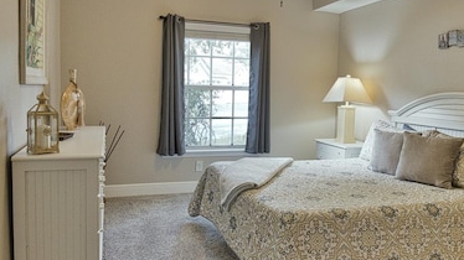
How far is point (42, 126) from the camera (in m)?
1.954
